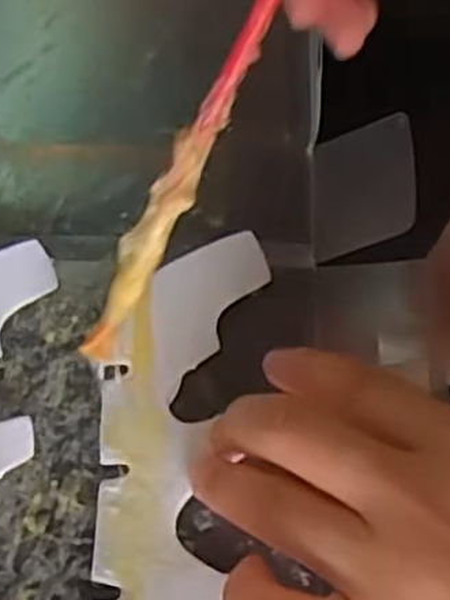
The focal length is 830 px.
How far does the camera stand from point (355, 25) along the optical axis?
9.40 inches

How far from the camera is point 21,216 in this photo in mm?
321

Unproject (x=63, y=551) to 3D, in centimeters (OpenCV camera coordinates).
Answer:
(-5.0, 7.7, 26.8)

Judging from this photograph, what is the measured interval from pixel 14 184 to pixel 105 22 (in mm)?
96

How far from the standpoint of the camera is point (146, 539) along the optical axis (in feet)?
0.871

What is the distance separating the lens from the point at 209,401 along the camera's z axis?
0.944 ft

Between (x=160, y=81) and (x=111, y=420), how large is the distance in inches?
5.94

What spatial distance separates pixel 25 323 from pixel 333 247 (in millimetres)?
116

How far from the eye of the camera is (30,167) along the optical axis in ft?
1.085

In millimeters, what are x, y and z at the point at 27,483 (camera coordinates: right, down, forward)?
(-64, 59, 278)

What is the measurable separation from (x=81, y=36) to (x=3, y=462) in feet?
0.634

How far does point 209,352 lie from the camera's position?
0.963 feet

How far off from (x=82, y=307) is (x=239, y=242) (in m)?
0.062

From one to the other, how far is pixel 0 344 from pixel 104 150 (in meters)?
0.091

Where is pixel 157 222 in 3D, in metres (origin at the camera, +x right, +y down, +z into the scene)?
(-0.021, -0.024, 0.256)

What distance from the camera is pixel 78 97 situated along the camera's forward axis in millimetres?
347

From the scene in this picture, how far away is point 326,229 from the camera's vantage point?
0.315 m

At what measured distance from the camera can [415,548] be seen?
0.682 feet
